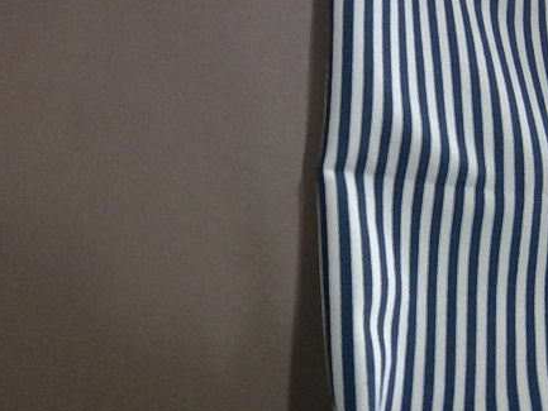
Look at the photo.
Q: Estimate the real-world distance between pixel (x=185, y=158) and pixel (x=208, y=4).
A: 0.05 meters.
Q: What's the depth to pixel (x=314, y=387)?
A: 0.16 meters.
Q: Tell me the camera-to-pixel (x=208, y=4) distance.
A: 0.17 meters.
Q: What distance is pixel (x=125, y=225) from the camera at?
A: 0.16 meters.
